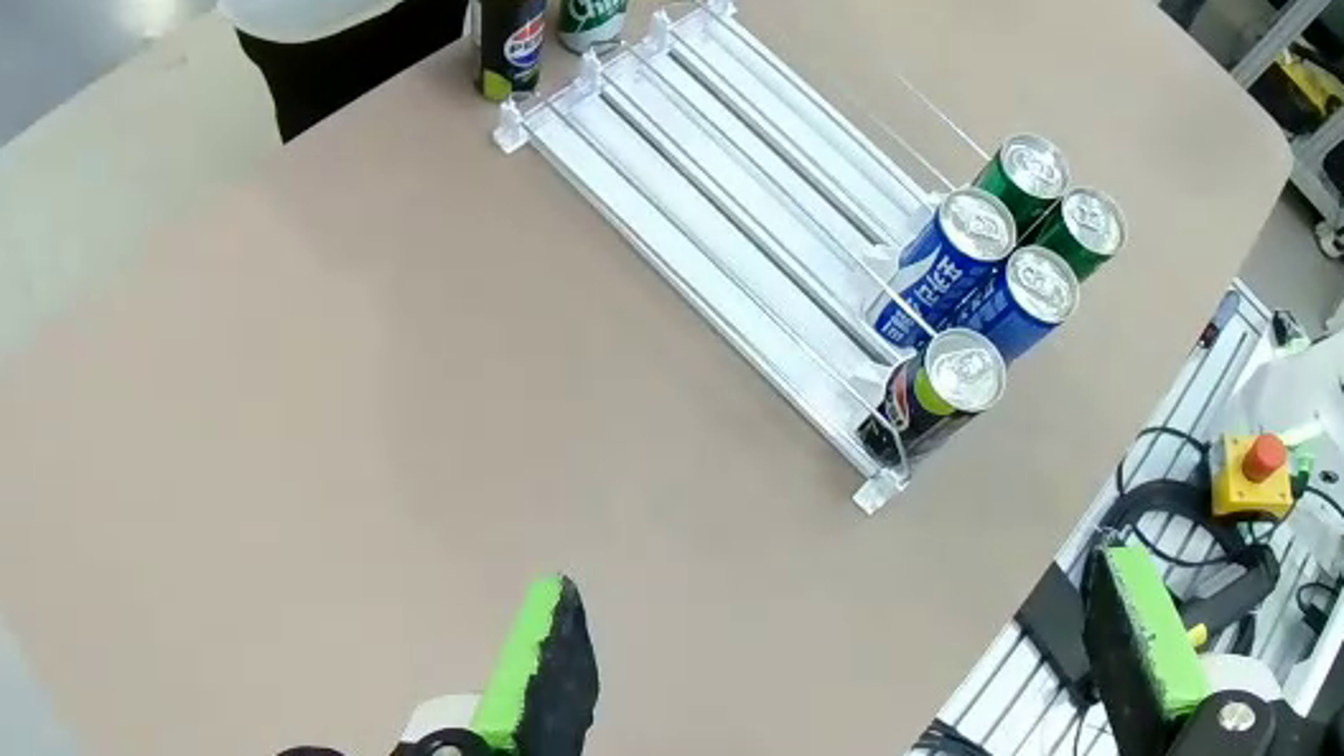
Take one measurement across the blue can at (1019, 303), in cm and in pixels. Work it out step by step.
Actual span ≈ 4.8 cm
Edges: (993, 276), (1048, 333)
Apparent span = √((1048 − 993)² + (333 − 276)²) = 79 px
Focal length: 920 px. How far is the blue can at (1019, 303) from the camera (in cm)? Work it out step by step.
Distance = focal length × actual span / apparent span = 920 × 4.8 / 79 = 55.9 cm
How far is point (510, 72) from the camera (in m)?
0.628
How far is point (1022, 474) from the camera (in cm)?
65.9
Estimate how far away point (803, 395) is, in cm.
62.7
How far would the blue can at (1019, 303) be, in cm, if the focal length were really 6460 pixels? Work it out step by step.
Distance = focal length × actual span / apparent span = 6460 × 4.8 / 79 = 392.5 cm
